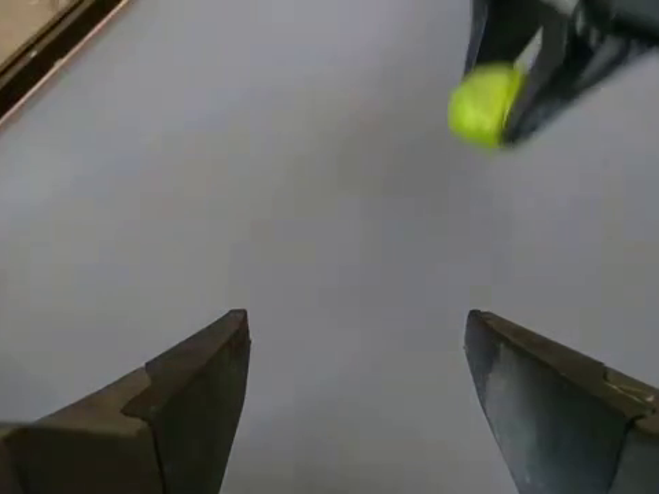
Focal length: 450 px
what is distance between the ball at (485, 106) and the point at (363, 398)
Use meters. 0.180
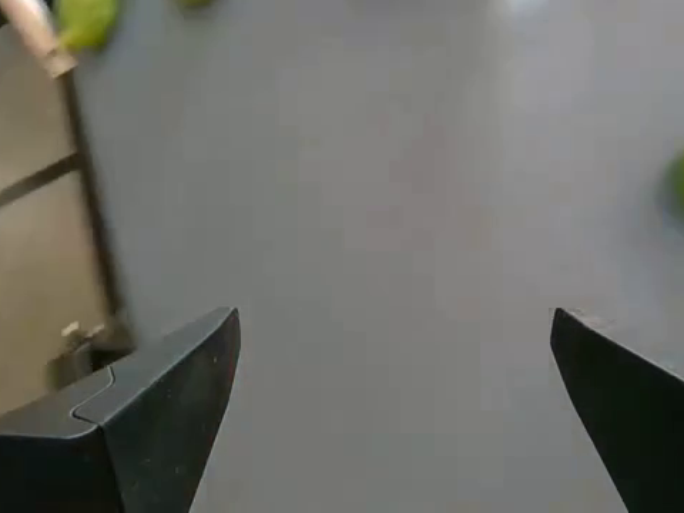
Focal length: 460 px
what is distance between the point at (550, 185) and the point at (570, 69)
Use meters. 0.090
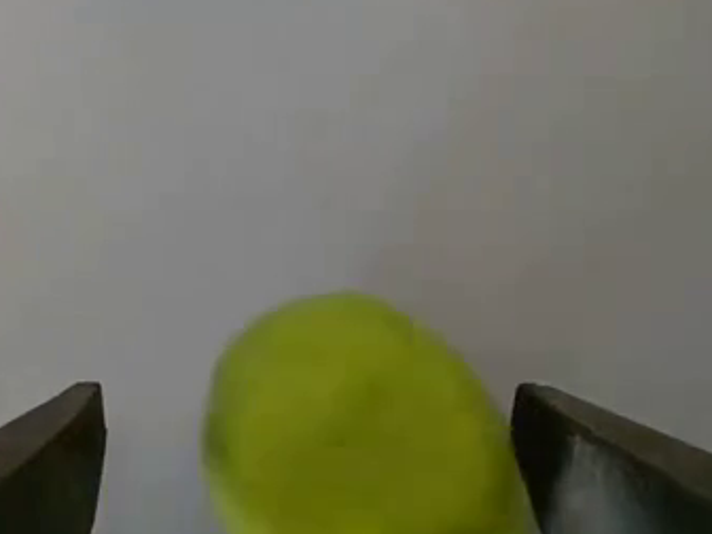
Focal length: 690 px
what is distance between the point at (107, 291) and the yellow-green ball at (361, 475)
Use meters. 0.074
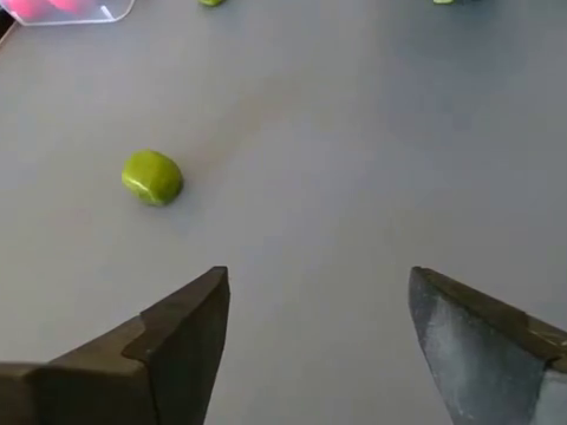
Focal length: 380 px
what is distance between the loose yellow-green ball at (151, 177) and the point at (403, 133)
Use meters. 0.229
